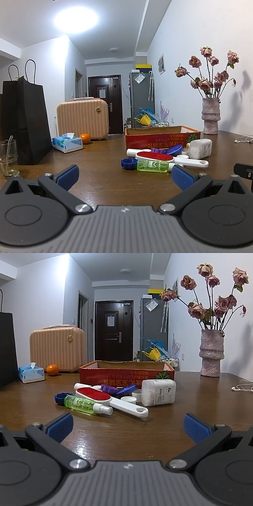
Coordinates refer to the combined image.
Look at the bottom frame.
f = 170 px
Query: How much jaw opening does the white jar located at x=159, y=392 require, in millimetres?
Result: Probably around 93 millimetres.
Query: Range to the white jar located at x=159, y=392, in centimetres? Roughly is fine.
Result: About 43 centimetres.
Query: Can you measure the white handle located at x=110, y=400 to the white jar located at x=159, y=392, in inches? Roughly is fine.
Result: Approximately 5 inches.
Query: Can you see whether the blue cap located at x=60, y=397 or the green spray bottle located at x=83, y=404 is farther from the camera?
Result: It would be the blue cap.
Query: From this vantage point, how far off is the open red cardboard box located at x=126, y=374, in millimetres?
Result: 566 millimetres or so.
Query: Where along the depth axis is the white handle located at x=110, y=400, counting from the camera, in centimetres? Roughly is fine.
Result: Approximately 41 centimetres.
